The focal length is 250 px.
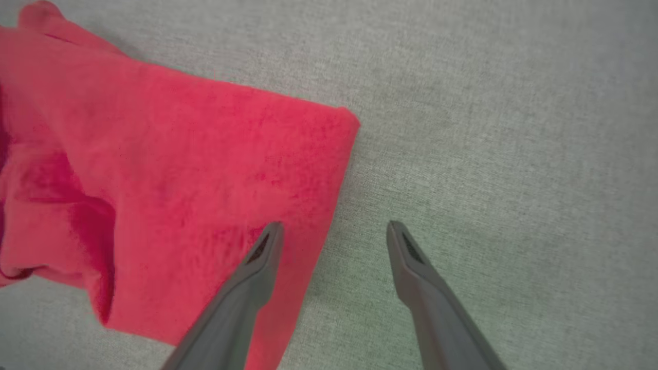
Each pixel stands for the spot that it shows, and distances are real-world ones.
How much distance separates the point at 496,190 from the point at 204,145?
0.157m

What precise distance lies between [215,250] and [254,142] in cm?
5.4

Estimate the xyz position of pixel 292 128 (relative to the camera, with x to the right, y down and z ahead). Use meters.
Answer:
(-0.018, -0.027, 0.123)

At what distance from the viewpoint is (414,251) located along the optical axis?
0.292 ft

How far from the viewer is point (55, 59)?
11.4 centimetres

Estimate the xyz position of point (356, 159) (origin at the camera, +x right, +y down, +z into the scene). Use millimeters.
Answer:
(16, -14, 145)

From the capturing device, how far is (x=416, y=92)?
148 mm

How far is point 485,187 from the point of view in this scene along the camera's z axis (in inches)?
5.53

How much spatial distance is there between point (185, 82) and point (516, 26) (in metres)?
0.200

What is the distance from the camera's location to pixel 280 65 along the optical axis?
153 mm

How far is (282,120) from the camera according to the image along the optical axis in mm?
124

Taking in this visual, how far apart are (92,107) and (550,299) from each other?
25.3cm

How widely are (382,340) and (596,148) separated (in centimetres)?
16.8

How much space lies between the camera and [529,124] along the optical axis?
145mm

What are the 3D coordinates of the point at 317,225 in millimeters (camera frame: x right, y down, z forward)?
(-5, 20, 121)

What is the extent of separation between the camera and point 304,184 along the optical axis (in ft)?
0.397

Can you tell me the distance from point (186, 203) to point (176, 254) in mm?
24

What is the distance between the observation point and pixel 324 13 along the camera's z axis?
0.158 m
